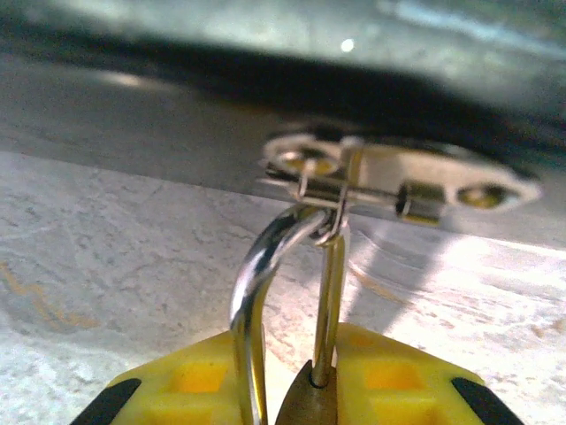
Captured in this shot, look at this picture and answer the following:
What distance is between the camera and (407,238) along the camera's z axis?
10.9 cm

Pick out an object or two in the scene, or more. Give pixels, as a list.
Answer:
- metal clasp (389,173)

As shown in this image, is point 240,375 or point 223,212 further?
point 223,212

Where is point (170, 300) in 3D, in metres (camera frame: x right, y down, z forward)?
(-0.034, 0.026, 0.101)

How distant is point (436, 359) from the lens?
0.226 feet

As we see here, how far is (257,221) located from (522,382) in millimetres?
100

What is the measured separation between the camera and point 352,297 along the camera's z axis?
0.107 m

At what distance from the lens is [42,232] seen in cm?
9.8

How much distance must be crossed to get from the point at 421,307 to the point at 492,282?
2.5 cm

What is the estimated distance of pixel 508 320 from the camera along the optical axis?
0.366 ft

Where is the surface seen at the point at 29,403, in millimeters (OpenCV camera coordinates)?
(-72, 53, 96)

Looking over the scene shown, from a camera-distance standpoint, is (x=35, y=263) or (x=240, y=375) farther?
(x=35, y=263)

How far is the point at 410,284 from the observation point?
0.109 meters

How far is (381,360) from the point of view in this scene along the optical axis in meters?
0.070

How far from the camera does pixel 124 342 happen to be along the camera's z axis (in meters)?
0.099

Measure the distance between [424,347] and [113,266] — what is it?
0.320 ft

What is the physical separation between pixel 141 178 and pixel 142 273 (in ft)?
0.091
